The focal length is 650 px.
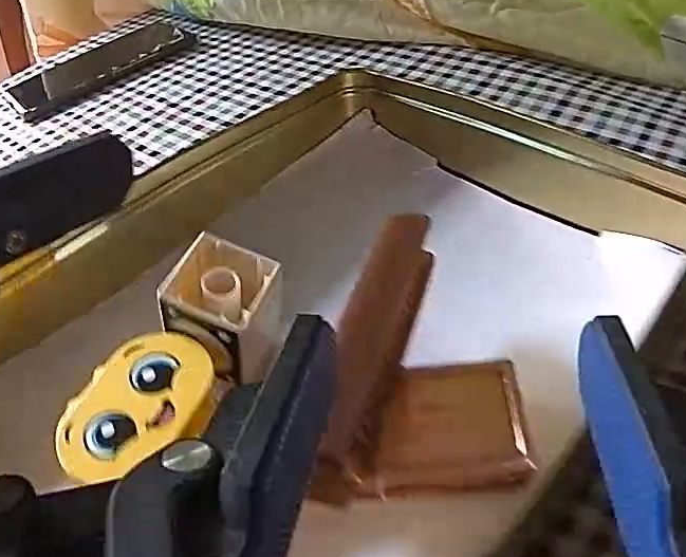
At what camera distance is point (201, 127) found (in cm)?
39.0

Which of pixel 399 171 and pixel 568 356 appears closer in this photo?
pixel 568 356

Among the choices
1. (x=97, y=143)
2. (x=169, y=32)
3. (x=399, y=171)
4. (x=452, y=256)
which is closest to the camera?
(x=97, y=143)

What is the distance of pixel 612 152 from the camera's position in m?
0.24

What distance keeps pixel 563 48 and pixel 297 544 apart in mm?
341

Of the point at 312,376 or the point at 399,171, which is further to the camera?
the point at 399,171

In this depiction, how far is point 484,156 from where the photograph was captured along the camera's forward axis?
0.961ft

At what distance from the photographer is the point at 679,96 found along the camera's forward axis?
0.36 meters

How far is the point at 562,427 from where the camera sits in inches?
7.95

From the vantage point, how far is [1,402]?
0.23m

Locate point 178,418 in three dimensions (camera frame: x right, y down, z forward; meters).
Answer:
(-0.049, 0.042, 0.184)

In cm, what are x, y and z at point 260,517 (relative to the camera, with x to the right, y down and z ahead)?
(-1.0, 2.8, 7.2)

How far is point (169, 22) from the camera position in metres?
0.55

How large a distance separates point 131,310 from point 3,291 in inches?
2.17

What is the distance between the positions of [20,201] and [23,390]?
14.8cm

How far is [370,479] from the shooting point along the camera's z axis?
0.592 ft

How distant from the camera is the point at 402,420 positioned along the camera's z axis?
0.19 meters

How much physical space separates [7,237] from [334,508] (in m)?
0.12

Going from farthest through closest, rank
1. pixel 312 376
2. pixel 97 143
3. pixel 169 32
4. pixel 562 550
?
1. pixel 169 32
2. pixel 562 550
3. pixel 97 143
4. pixel 312 376

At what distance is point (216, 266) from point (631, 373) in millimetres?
153

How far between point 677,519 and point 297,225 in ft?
0.78

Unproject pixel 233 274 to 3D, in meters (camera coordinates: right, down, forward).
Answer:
(-0.037, -0.001, 0.216)

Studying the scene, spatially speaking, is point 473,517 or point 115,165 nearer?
point 115,165
